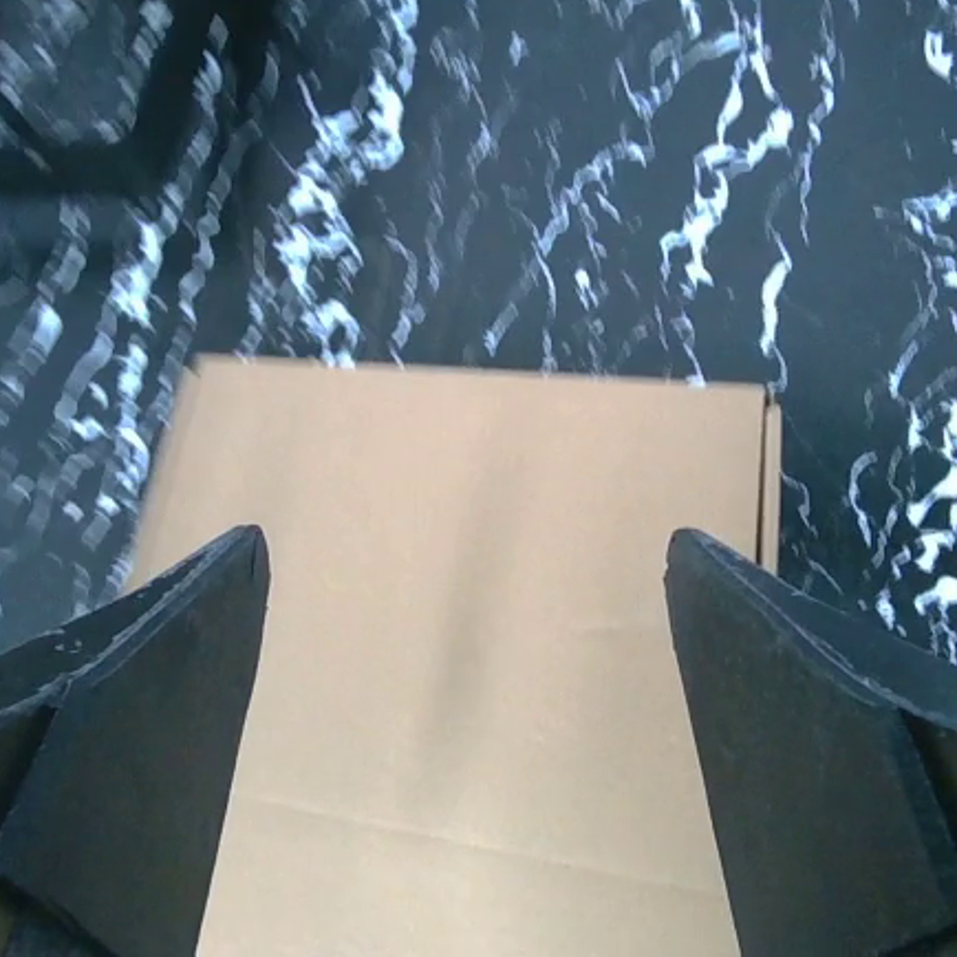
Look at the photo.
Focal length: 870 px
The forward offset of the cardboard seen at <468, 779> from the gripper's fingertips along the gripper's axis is 24 mm.
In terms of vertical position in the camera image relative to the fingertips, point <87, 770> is further down.
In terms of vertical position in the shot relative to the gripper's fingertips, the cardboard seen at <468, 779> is further down.
